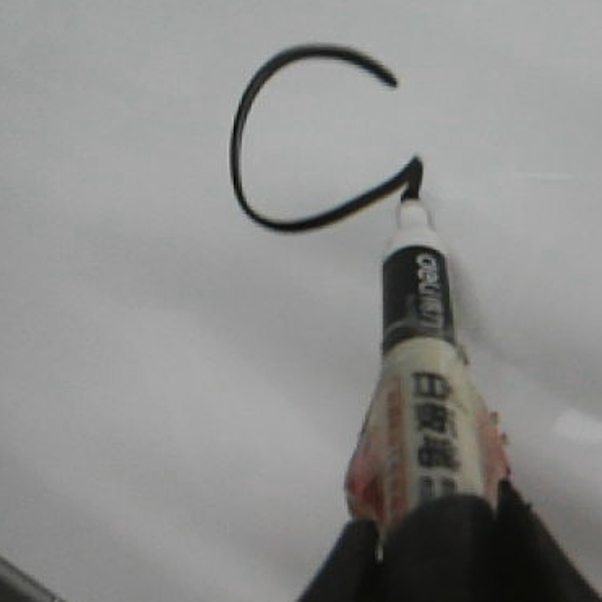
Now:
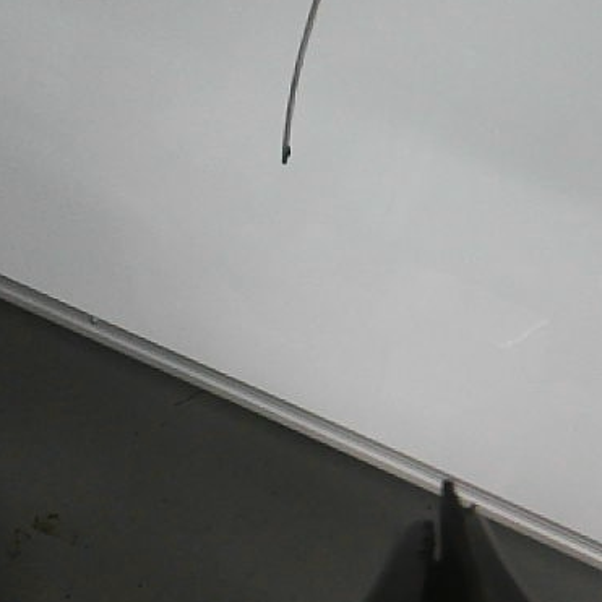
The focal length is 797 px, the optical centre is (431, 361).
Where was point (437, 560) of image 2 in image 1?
on the gripper
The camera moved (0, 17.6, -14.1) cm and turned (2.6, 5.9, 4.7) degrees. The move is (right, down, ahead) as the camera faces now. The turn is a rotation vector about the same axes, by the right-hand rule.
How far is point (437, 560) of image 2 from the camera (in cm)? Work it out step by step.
In image 1: it moves with the camera, so can't triangulate
Depth by eye ≈ 9.8 cm
